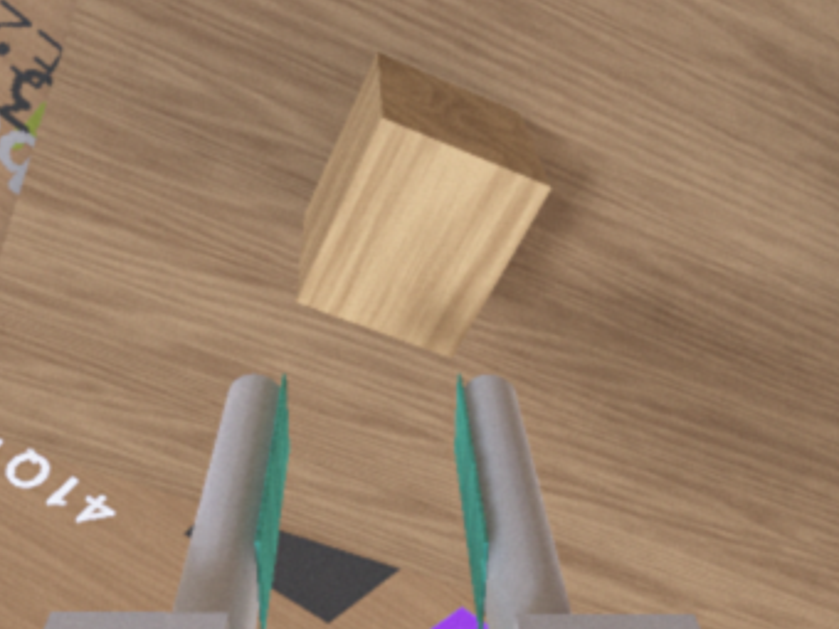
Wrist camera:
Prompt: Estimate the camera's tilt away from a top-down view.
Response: Approx. 32°

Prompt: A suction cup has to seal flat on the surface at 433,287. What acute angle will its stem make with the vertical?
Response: Approx. 0°

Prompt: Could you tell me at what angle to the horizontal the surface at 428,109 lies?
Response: Approx. 90°

